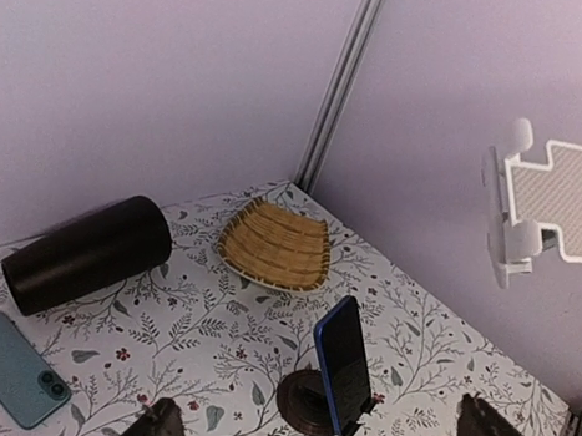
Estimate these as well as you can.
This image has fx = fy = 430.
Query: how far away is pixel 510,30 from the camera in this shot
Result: About 56.1 centimeters
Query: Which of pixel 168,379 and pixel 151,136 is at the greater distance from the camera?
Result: Pixel 151,136
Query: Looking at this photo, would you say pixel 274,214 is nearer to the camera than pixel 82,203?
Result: No
